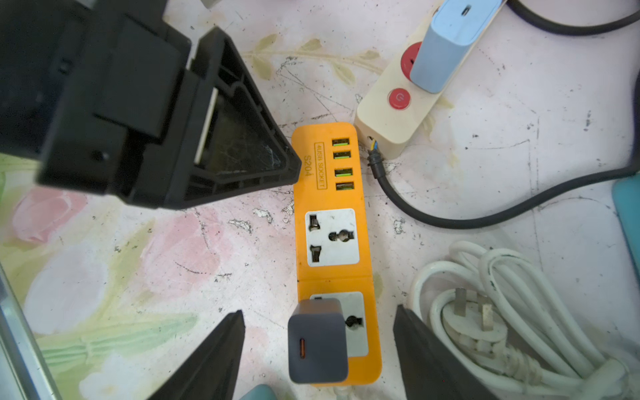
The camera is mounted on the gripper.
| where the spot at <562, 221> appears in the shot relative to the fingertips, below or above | above |
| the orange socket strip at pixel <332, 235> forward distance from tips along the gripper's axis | 6.0 cm |
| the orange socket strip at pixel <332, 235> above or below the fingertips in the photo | above |
